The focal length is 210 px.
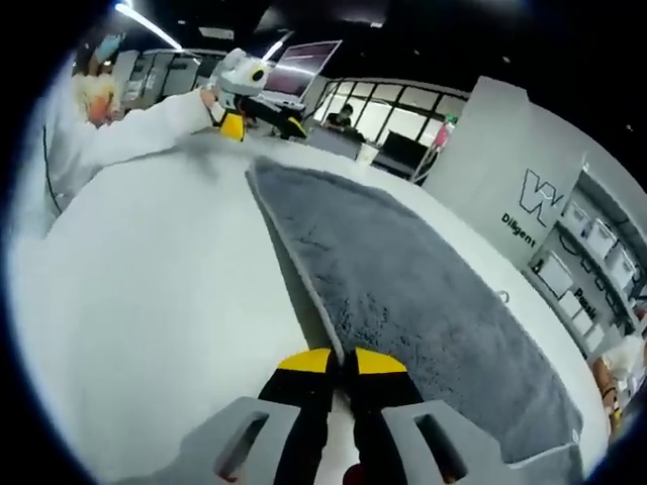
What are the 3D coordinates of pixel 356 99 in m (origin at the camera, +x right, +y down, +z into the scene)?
(0.551, -4.123, 4.692)

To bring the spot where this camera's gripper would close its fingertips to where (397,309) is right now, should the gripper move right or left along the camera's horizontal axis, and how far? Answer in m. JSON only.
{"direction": "right", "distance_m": 0.042}

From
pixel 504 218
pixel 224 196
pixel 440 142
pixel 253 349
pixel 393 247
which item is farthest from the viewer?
pixel 440 142

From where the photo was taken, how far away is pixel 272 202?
237 millimetres

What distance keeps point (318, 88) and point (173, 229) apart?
758.6cm

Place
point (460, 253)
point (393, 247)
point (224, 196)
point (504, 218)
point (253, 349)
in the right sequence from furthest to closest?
1. point (504, 218)
2. point (460, 253)
3. point (393, 247)
4. point (224, 196)
5. point (253, 349)

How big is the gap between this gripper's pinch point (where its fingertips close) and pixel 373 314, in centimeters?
3.6

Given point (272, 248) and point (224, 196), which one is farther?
point (224, 196)

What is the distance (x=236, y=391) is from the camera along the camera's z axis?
0.269 ft

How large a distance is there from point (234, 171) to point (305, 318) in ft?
0.868

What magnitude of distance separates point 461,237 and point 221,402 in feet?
2.043

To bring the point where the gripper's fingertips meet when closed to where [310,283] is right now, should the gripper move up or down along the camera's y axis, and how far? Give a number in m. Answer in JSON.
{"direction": "up", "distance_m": 0.032}

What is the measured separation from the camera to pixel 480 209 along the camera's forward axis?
2.113 meters

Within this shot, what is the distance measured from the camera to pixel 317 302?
14.3 centimetres

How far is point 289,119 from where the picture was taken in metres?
0.328

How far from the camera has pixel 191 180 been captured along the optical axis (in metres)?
0.219

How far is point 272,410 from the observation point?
0.190 ft

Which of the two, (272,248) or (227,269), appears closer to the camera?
(227,269)

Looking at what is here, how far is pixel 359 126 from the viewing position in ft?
15.231

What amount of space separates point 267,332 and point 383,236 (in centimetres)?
20.1

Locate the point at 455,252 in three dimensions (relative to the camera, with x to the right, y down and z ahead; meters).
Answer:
(0.226, 0.000, 0.362)

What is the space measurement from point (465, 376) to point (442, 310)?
0.077 m

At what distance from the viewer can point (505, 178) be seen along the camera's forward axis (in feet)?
5.893

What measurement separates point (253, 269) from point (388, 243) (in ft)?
0.573

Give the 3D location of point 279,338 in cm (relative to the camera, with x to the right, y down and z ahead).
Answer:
(-3.4, 5.2, 11.9)

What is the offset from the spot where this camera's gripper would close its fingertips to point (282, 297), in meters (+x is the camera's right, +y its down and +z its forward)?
(-0.049, -0.023, 0.019)

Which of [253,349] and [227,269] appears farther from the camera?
[227,269]
